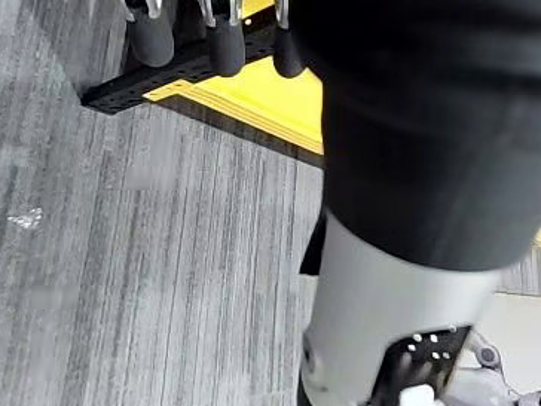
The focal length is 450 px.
Question: Find the depth of the point at (63, 379). (in m)
Answer: About 0.62 meters

Question: The point at (363, 326): more than 0.064 meters from the lens or not? True or false?
Answer: True

Question: Give the 3D distance separating the point at (0, 246) and the point at (407, 305). (in m)
Answer: About 0.61 meters

Question: Depth to the point at (235, 371), please. (in m)
Answer: About 0.83 meters

Question: Estimate the real-world distance between the point at (107, 261) and the point at (474, 374). (in m)
Answer: About 0.75 meters

